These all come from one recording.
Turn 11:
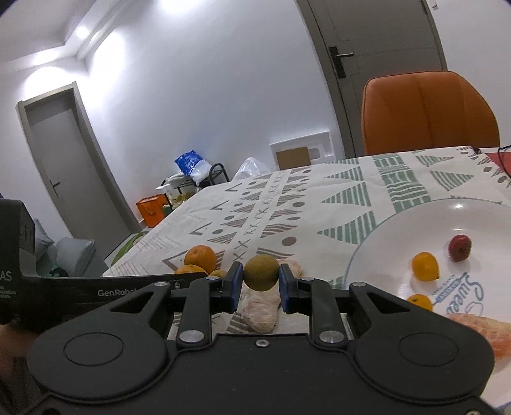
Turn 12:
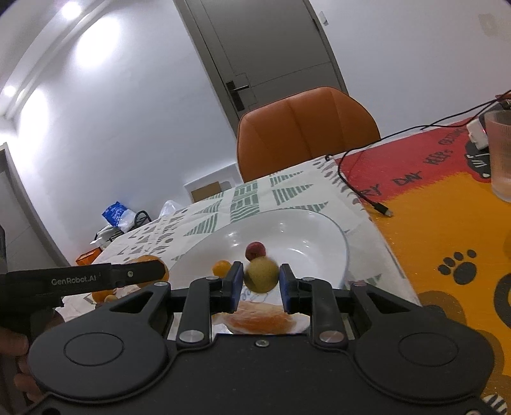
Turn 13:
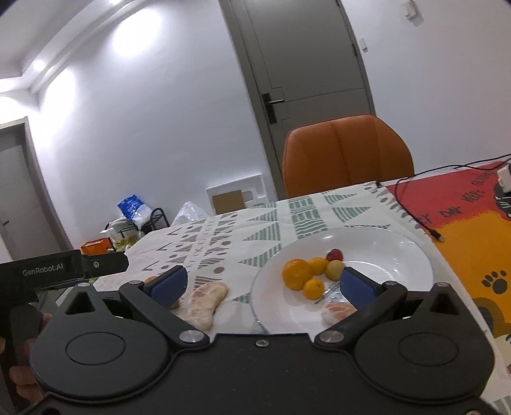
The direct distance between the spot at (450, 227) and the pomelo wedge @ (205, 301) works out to 39.5 centimetres.
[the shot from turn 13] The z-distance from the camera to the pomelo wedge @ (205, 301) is 29.8 centimetres.
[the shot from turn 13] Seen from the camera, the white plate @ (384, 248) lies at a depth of 27.4 centimetres.
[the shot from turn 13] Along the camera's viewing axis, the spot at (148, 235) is 64.1 centimetres out.
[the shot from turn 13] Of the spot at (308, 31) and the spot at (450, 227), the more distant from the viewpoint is the spot at (308, 31).
